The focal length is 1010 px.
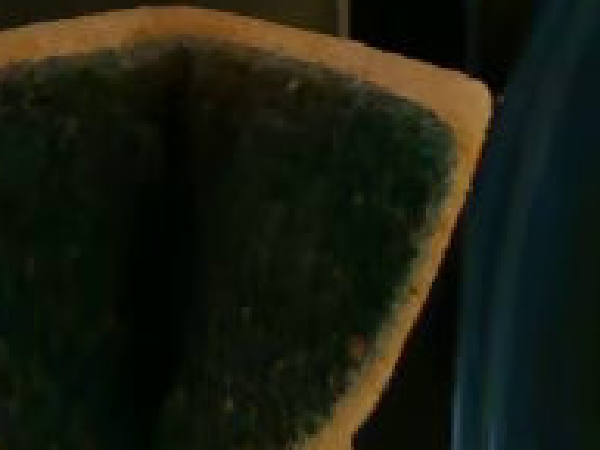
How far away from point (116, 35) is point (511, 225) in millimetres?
120

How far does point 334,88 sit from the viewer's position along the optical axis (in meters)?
0.08

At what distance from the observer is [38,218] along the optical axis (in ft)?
0.27

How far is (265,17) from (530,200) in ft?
0.20

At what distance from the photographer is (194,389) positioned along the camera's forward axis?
8.3 cm

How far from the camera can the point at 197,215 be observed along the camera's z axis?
0.272 feet

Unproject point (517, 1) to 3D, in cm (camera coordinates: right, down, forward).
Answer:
(4.1, -4.3, 20.2)

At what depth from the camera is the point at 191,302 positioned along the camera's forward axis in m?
0.08

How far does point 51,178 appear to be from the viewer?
3.20 inches

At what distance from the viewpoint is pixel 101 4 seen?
0.579 ft

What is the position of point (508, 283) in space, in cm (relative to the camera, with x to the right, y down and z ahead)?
(3.7, 1.1, 19.3)

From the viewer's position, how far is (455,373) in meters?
0.16

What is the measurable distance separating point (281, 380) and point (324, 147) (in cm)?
1.9

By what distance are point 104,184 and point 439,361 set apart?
3.73 inches

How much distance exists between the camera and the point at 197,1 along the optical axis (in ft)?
0.60

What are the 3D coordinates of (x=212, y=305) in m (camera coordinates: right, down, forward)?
(-0.007, 0.007, 0.083)
